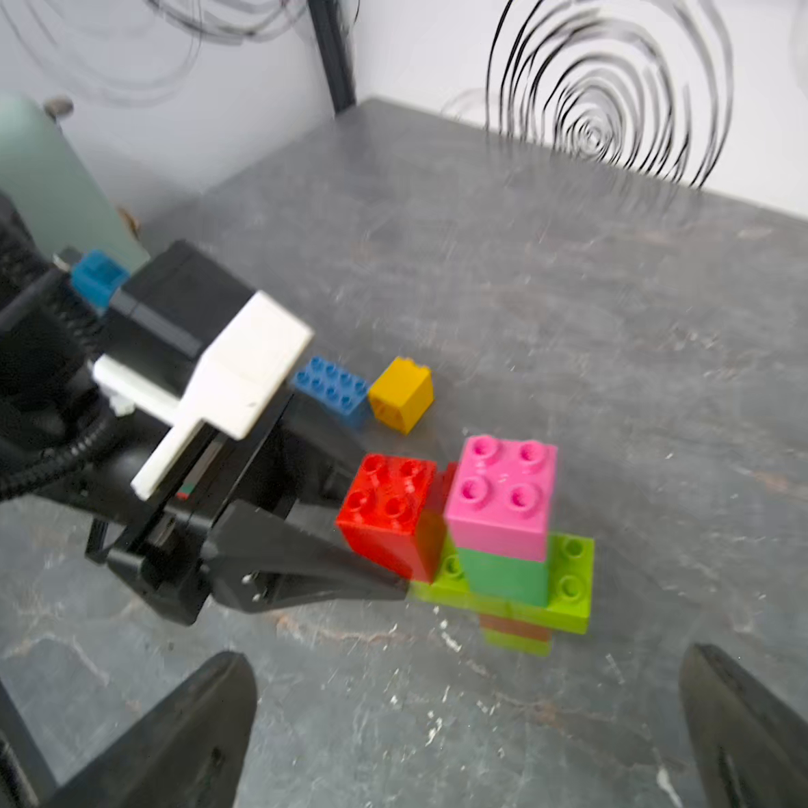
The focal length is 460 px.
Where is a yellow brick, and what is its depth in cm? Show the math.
Location: (400, 393)
Endpoints: (381, 422), (423, 366)
Size in the image = sqrt((423 - 381)^2 + (422 - 366)^2) = 70 px
Actual size: about 5.1 cm
Distance from the camera = focal length * actual size / size in the image = 460 * 5.1 / 70 = 33.5 cm
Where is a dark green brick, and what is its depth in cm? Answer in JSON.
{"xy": [503, 572], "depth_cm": 16.9}
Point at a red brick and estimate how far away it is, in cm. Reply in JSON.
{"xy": [388, 512], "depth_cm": 17.2}
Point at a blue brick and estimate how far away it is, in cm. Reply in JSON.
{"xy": [333, 387], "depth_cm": 35.8}
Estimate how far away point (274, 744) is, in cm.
24.6
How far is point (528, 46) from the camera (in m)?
0.570
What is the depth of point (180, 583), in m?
0.179
